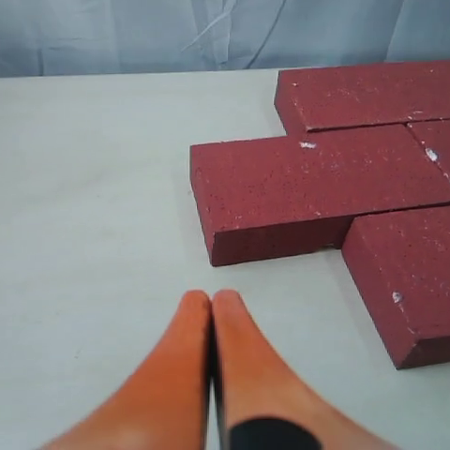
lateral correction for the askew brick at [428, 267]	right
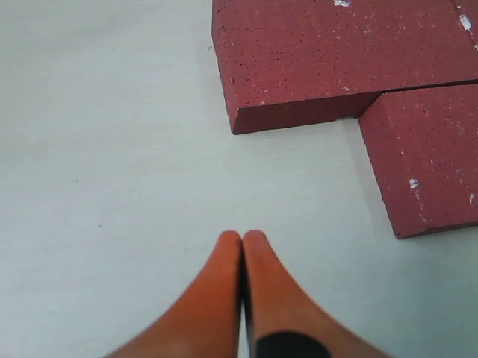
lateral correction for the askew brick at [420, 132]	right
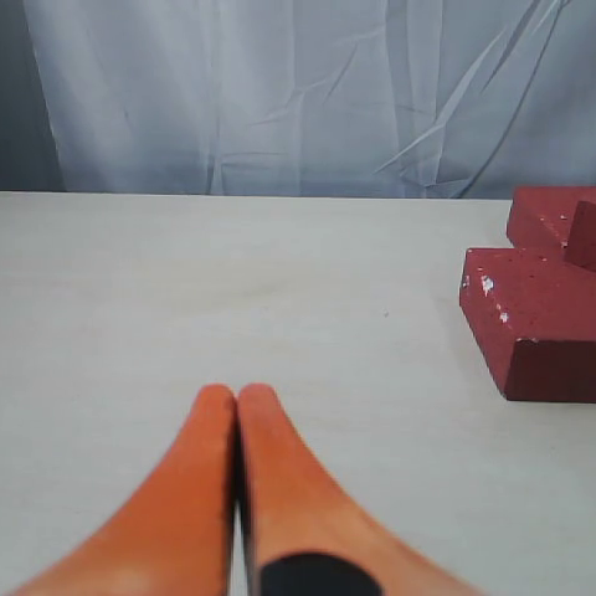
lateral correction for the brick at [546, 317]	right
